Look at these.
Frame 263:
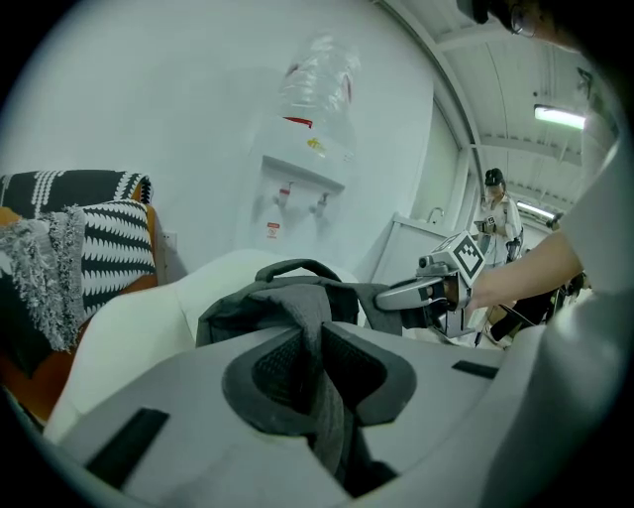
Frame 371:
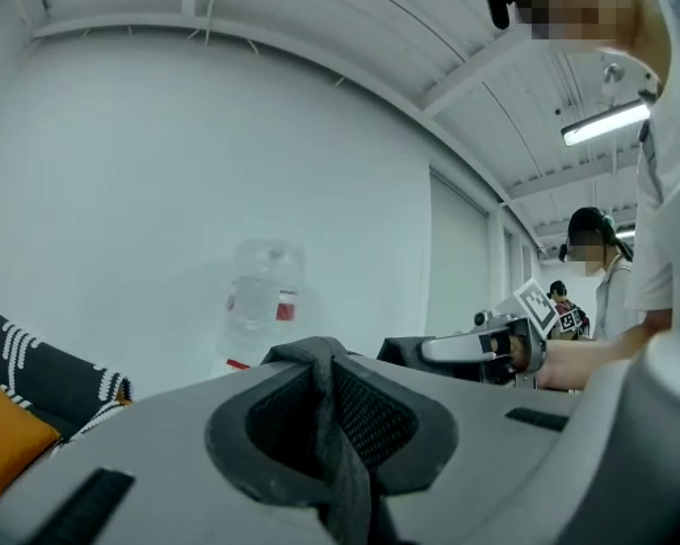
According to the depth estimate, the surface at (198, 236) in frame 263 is 22.4 inches from the camera.
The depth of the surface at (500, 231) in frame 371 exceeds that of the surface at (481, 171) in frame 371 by 21.1 inches.
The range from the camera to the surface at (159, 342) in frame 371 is 25.5 inches.
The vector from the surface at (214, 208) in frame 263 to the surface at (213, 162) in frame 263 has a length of 7.7 inches.
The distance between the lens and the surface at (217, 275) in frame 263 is 9.4 inches.
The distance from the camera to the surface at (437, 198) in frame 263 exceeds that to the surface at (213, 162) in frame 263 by 45.9 inches.
